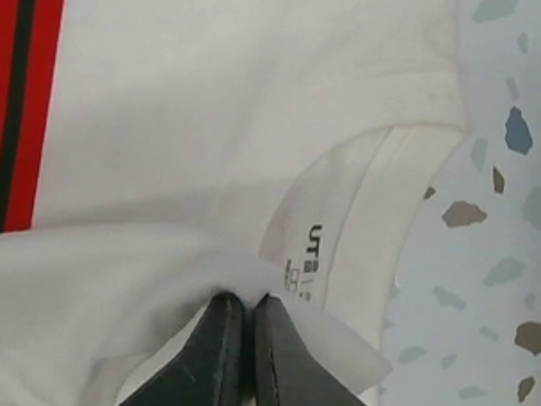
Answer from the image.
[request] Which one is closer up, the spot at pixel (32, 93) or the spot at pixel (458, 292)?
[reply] spot at pixel (32, 93)
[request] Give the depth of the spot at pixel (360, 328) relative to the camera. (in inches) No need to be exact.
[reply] 13
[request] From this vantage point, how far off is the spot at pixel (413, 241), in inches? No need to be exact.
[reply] 12
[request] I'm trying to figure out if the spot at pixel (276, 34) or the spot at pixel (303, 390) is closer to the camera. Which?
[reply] spot at pixel (303, 390)
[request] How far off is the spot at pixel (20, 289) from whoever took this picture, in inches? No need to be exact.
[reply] 9
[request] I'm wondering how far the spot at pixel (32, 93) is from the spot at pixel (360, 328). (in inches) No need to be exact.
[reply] 7
